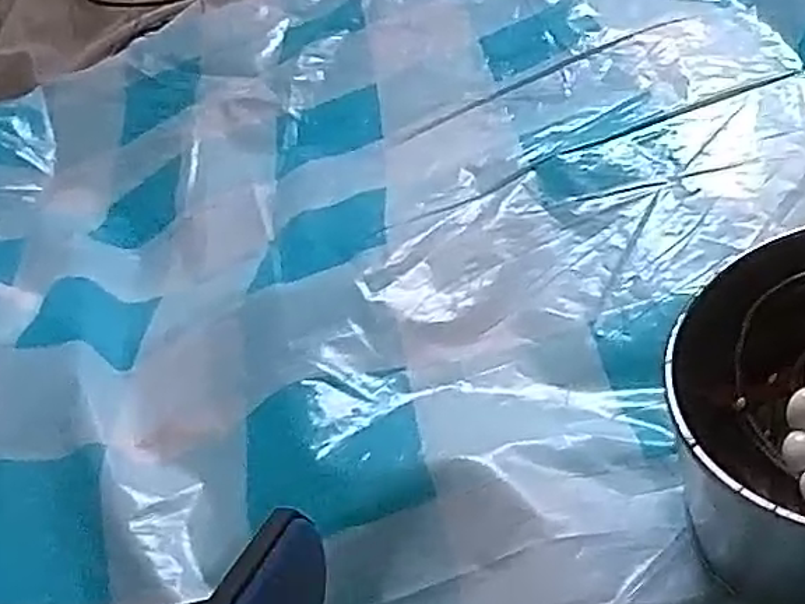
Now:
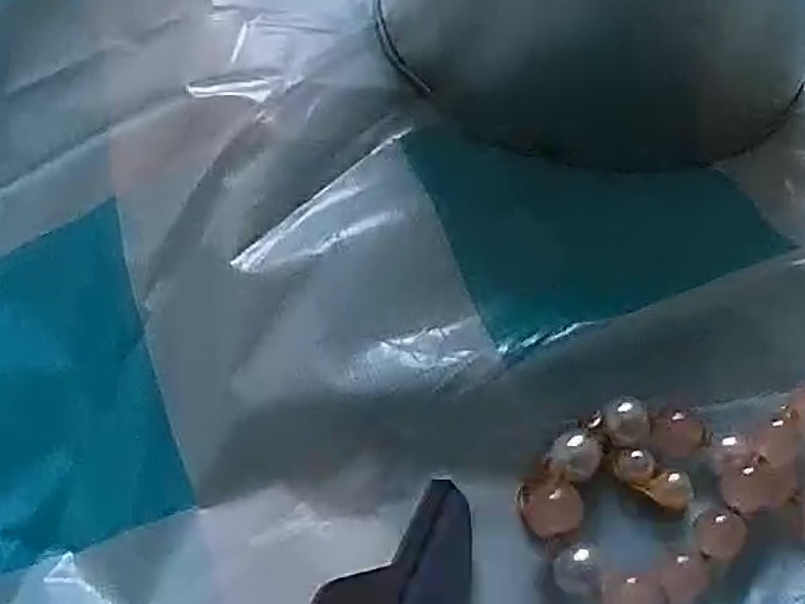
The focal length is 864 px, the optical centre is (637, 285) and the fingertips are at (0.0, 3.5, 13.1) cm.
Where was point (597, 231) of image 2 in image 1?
out of view
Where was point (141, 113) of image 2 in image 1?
out of view
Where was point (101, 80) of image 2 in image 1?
[462, 599]
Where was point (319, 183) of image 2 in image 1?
out of view
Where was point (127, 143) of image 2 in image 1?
out of view
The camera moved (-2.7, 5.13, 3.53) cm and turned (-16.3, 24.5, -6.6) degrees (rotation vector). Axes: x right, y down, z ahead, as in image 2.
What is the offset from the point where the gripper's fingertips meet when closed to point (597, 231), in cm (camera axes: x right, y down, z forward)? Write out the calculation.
In image 1: out of view, so can't triangulate
Estimated depth: about 15.1 cm
Right of the camera = (x - centre x) * depth / focal length = (597 - 637) * 15.1 / 864 = -0.7 cm
Down from the camera = (y - centre y) * depth / focal length = (231 - 285) * 15.1 / 864 = -0.9 cm
From the fingertips = (right, down, depth) - fingertips = (-0.7, -0.9, 15.1) - (0.0, 3.5, 13.1) = (-0.7, -4.4, 2.0) cm
Would the fingertips close on that exact spot? no
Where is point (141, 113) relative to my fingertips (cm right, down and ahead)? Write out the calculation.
In image 1: out of view, so can't triangulate
Estimated depth: about 13.6 cm
Right of the camera: about -9.0 cm
Down from the camera: about -3.1 cm
From the fingertips = (right, down, depth) - fingertips = (-9.0, -3.1, 13.6) - (0.0, 3.5, 13.1) = (-9.0, -6.6, 0.5) cm
Would the fingertips close on that exact spot? no
